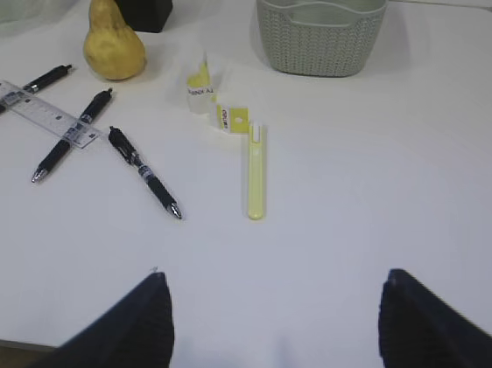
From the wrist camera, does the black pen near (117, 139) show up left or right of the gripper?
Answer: left
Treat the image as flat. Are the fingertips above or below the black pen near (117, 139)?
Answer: below
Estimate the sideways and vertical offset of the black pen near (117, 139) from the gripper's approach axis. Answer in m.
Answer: left 0.156 m, down 0.062 m
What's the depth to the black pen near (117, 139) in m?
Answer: approx. 0.449 m
